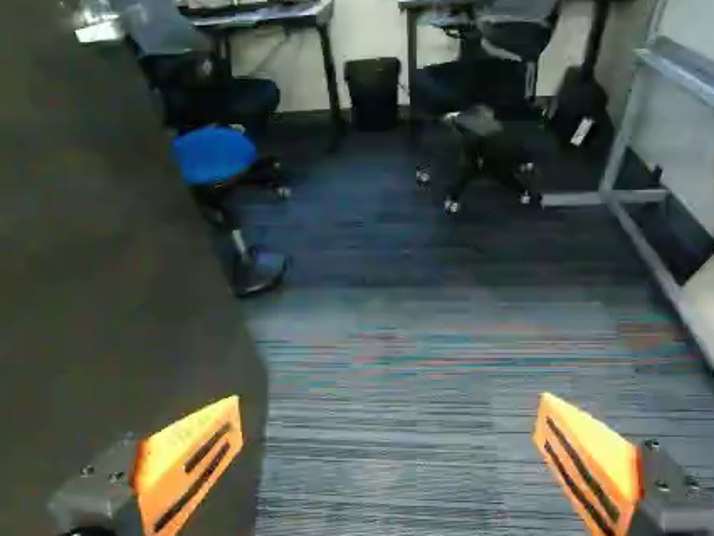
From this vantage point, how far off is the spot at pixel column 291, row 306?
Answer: 1.59 m
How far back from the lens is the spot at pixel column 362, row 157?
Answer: 2.64 m
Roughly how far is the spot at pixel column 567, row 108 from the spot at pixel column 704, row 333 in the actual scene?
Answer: 1.80 m
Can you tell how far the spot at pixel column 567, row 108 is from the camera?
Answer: 2.51 m
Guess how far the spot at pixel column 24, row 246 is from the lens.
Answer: 0.43 m
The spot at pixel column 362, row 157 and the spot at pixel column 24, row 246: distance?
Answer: 2.34 m
